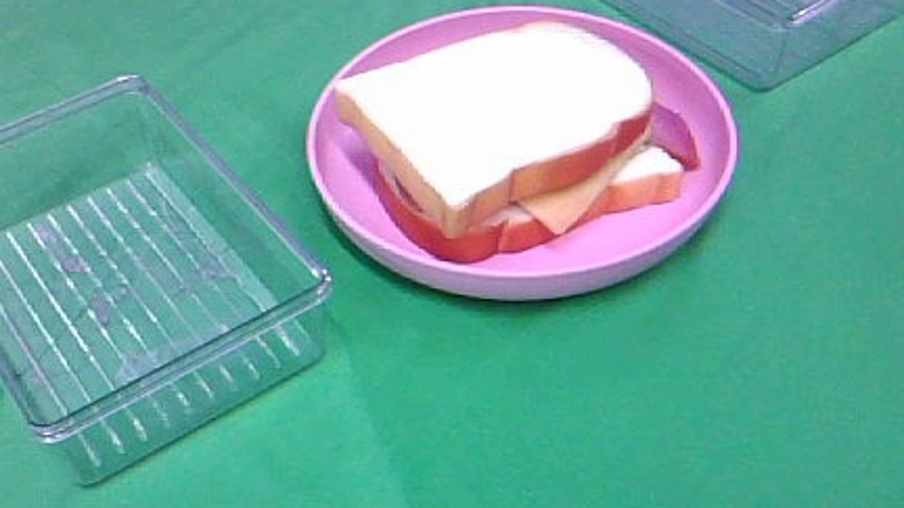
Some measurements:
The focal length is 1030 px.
What's the minimum gripper opening that fits around the bread at (490,122)?
1. 0.136 m
2. 0.339 m
3. 0.086 m
4. 0.215 m
Answer: 1. 0.136 m
what depth is the plate at
1. 0.049 m
2. 0.498 m
3. 0.230 m
4. 0.106 m
Answer: 2. 0.498 m
